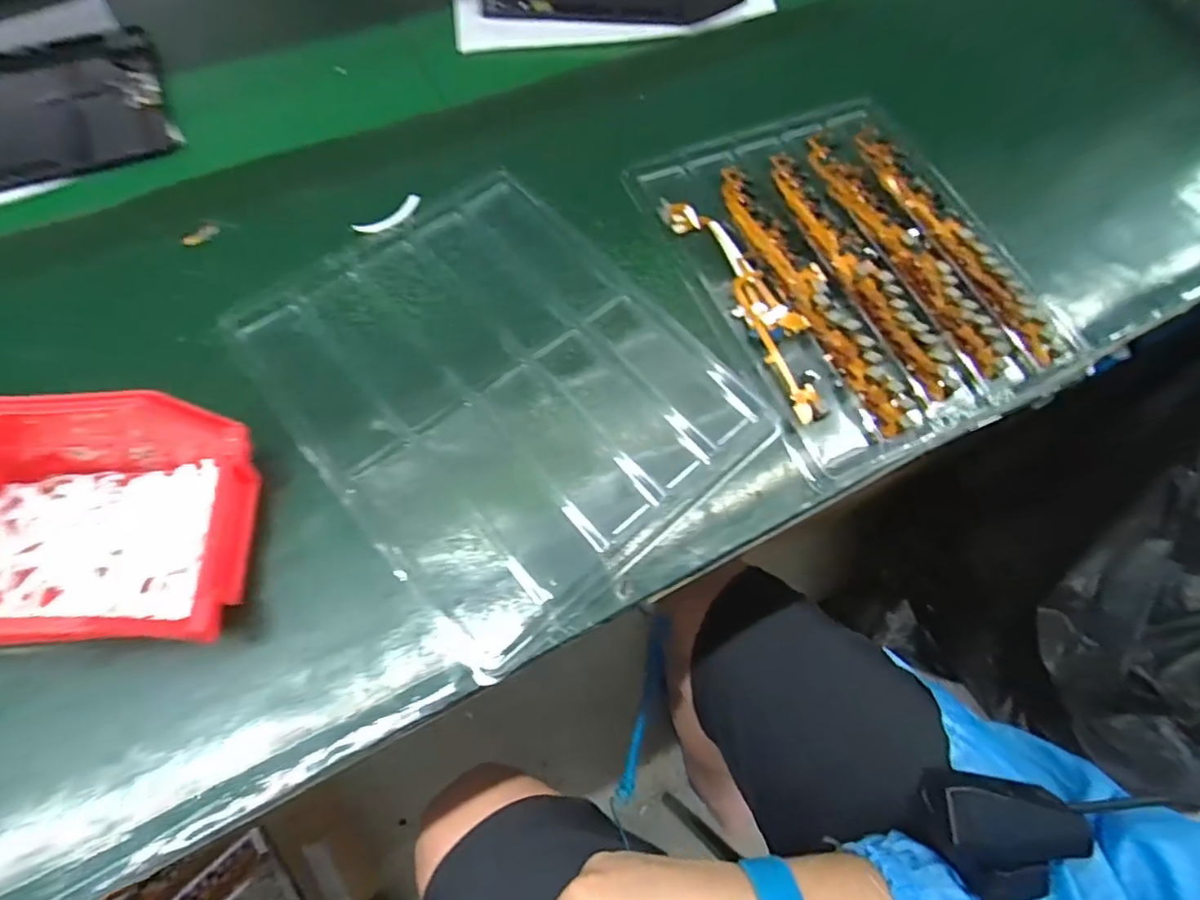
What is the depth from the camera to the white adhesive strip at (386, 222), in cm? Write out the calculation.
Opposite edges: (355, 232), (421, 198)
Physical span parallel to the image plane: about 5.0 cm
Apparent span = sqrt((421 - 355)^2 + (232 - 198)^2) = 74 px
Focal length: about 600 px
Distance = focal length * physical span / apparent span = 600 * 5.0 / 74 = 40.5 cm
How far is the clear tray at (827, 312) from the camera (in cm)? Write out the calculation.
Opposite edges: (732, 132), (953, 427)
Physical span parallel to the image plane: about 25.5 cm
Apparent span = sqrt((953 - 732)^2 + (427 - 132)^2) = 369 px
Distance = focal length * physical span / apparent span = 600 * 25.5 / 369 = 41.5 cm
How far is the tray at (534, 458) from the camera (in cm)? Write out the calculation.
Opposite edges: (349, 248), (630, 603)
Physical span parallel to the image plane: about 27.4 cm
Apparent span = sqrt((630 - 349)^2 + (603 - 248)^2) = 453 px
Distance = focal length * physical span / apparent span = 600 * 27.4 / 453 = 36.3 cm
